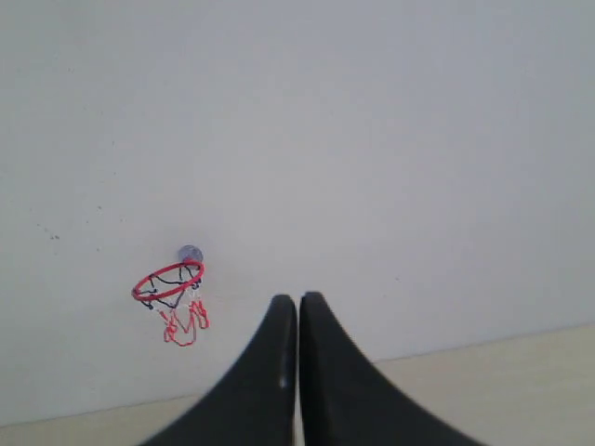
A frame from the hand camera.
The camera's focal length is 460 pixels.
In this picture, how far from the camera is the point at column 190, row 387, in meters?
I'd estimate 0.76 meters.
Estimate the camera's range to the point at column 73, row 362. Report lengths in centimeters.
78 centimeters or so.
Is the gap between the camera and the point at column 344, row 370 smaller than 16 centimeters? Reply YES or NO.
YES
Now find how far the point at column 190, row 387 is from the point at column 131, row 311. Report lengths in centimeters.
They're about 16 centimeters apart.
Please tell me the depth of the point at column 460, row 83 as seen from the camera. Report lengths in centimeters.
Looks like 61 centimeters.
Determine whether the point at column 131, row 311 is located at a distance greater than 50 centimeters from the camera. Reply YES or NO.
YES
